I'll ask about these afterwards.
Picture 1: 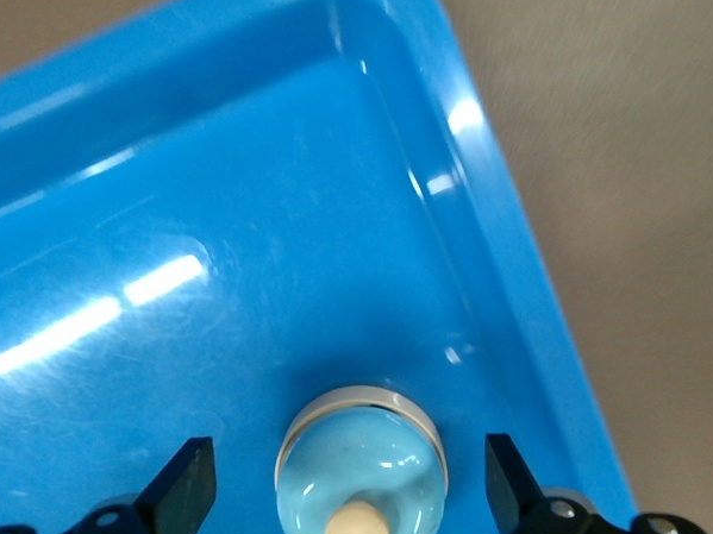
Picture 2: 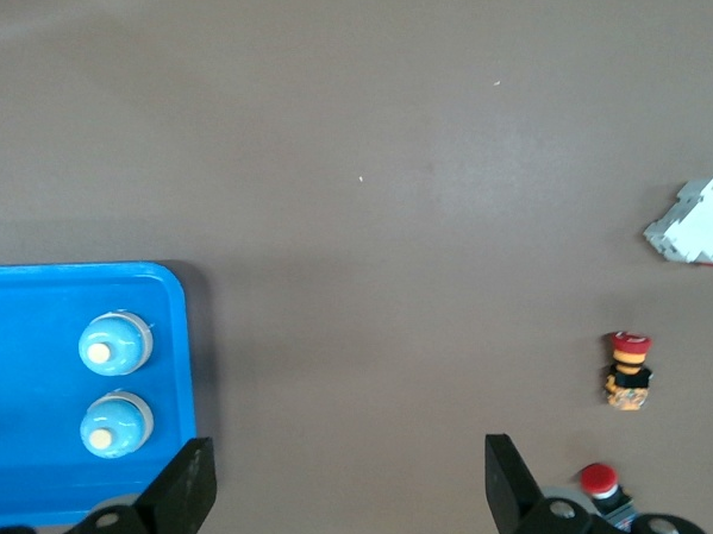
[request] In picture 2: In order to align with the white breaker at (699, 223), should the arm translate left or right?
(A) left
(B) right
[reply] B
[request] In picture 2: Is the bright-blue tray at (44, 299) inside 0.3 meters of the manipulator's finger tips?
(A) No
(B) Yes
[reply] A
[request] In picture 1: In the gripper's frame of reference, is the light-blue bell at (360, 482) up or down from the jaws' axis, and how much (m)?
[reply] 0.003 meters down
